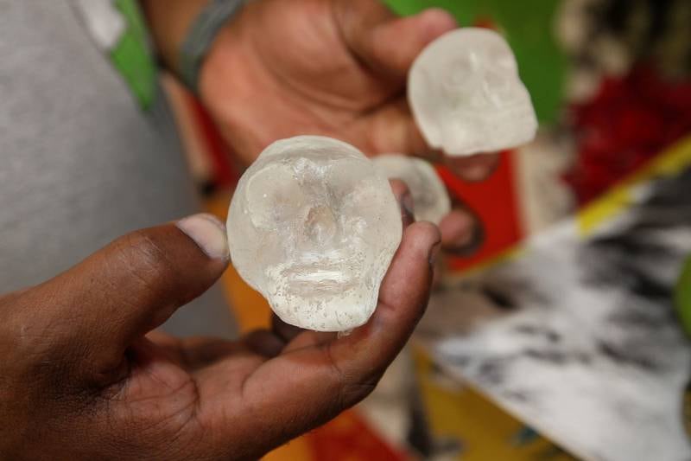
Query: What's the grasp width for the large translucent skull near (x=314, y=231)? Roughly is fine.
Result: Approx. 0.05 metres.
